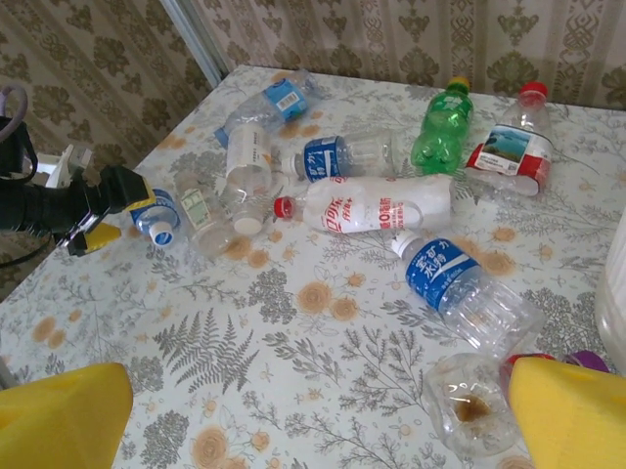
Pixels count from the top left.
Which way, right or left, should a helper shove the green bottle at (437, 147), as seen by the camera, so the gap between it and the gripper grows?
[1] left
[2] right
[2] right

Would the blue-labelled bottle at (499, 321) get closer to the centre if the camera's view shifted right?
[1] yes
[2] no
[1] yes

If the photo were rotated 180 degrees, which side of the white bottle at (337, 204) would the green bottle at (437, 147) be on, left or right?
[1] right
[2] left
[2] left

If the image were mirrored left-to-right, which side would the blue-labelled bottle at (499, 321) be on relative to the white bottle at (337, 204), left or right?
[1] right
[2] left
[2] left

If this photo were flipped upside down, would the blue-labelled bottle at (499, 321) appear below the green bottle at (437, 147)?
[1] no
[2] yes
[1] no

Which of the blue-labelled bottle at (499, 321) or the green bottle at (437, 147) leaves more empty space between itself and the bottom of the image?
[1] the blue-labelled bottle
[2] the green bottle
[2] the green bottle

